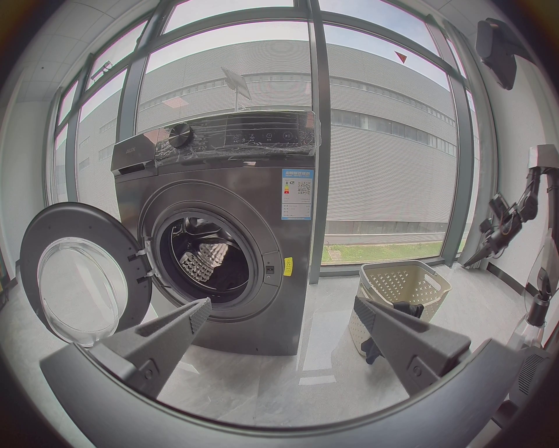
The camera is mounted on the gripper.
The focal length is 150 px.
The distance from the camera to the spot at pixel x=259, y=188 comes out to three hundred fourteen millimetres.
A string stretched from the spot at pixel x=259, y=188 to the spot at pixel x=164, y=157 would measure two hundred forty-one millimetres.
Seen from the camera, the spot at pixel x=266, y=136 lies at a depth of two hundred seventy-seven millimetres.
